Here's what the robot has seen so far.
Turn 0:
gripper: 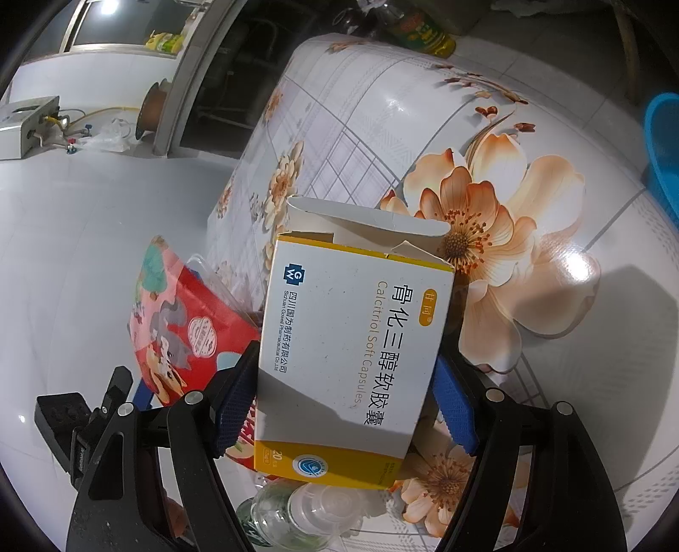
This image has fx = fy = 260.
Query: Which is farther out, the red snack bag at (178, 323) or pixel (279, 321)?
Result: The red snack bag at (178, 323).
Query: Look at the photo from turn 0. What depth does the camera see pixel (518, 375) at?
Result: 8.1 cm.
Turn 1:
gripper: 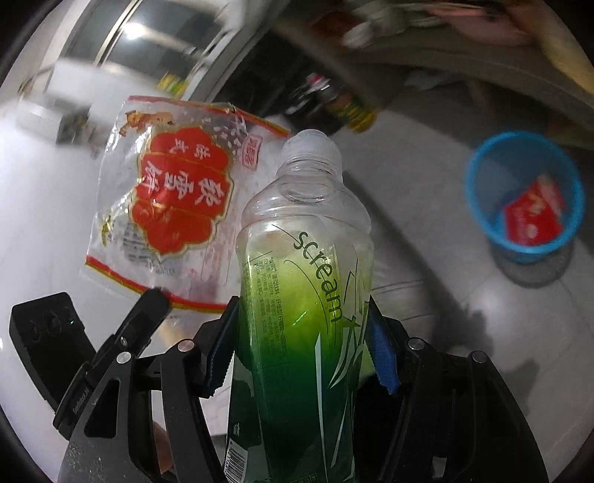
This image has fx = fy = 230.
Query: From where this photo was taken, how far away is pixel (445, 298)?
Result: 50.0 cm.
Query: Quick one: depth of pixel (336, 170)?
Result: 12.5 cm.
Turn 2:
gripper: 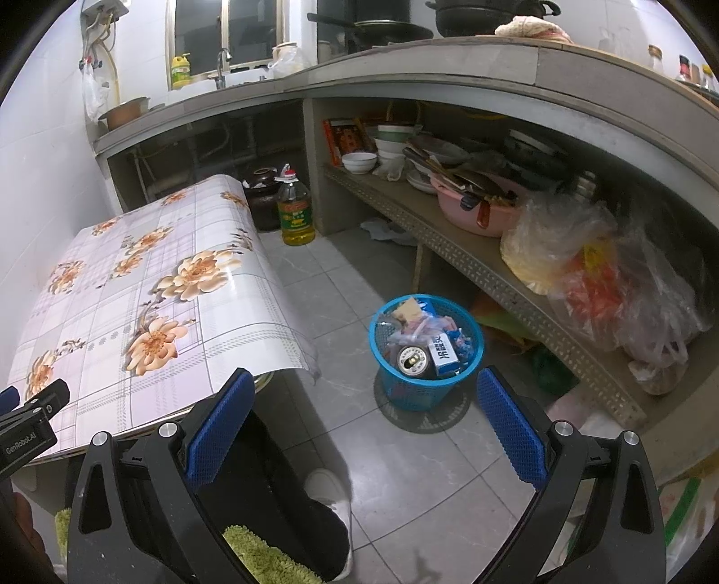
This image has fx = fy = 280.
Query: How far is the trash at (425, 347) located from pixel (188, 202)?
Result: 64.4 cm.
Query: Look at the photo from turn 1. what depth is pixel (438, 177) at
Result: 62.2 cm.
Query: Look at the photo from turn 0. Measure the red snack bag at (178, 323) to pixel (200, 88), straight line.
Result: 106.9 cm.
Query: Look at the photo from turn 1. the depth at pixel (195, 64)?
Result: 114.2 cm.
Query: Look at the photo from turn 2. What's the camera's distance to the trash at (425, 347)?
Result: 52.3 cm.
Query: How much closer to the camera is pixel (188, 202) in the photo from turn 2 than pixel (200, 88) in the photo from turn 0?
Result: 15.4 cm.
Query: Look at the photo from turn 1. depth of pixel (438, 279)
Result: 53.2 cm.
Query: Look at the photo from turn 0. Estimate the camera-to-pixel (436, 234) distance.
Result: 9.7 cm.
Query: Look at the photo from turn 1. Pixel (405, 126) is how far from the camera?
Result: 79.1 cm.
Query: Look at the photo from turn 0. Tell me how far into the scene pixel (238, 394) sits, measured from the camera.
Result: 7.9 cm.
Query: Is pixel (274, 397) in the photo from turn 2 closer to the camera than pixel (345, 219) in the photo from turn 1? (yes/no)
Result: No.
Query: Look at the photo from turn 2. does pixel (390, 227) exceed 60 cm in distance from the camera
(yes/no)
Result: Yes.
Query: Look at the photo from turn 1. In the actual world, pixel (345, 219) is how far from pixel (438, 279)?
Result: 55.9 cm.
